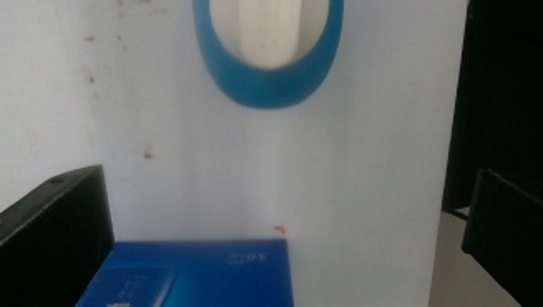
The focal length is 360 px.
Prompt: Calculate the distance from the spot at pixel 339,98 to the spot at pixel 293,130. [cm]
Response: I get 4.5 cm.

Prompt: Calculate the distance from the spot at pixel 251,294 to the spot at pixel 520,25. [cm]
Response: I get 28.9 cm.

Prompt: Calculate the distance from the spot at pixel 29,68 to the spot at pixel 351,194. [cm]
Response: I get 28.9 cm.

